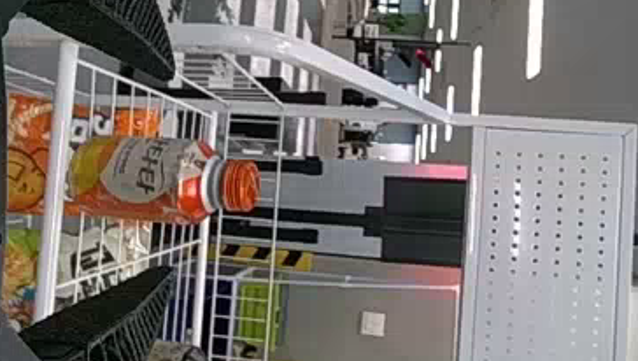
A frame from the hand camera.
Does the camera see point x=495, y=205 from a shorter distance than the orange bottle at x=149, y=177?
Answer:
No
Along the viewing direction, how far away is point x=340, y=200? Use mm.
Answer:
2179mm
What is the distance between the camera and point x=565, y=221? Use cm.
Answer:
45.7cm
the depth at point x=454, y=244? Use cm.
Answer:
137.2cm
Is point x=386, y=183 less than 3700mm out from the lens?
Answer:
Yes
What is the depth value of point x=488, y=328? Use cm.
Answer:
46.5cm
